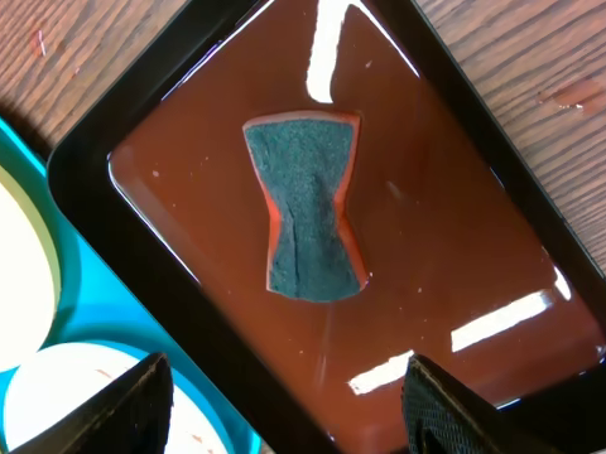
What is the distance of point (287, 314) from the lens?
0.807 feet

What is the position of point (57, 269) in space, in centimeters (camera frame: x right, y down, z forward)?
(-15.7, 2.7, 25.4)

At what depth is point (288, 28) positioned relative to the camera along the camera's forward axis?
0.195 meters

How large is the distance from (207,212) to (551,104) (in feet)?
0.589

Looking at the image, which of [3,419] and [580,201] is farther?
[3,419]

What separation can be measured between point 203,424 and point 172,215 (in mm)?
141

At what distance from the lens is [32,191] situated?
0.243 meters

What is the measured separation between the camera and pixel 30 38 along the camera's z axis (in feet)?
0.726

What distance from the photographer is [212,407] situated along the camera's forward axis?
0.875 ft

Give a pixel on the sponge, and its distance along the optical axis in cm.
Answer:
(312, 207), 19.1 cm

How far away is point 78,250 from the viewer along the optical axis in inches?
10.14

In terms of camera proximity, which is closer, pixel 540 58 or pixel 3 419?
pixel 540 58

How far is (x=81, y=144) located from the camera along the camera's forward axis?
208 millimetres

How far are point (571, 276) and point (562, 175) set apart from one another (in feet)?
0.169

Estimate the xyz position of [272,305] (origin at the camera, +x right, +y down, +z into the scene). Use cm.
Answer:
(-1.9, 4.7, 24.6)

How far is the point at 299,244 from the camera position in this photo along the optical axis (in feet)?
0.644

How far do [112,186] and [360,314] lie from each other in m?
0.163

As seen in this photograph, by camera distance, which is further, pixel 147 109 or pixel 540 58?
pixel 147 109
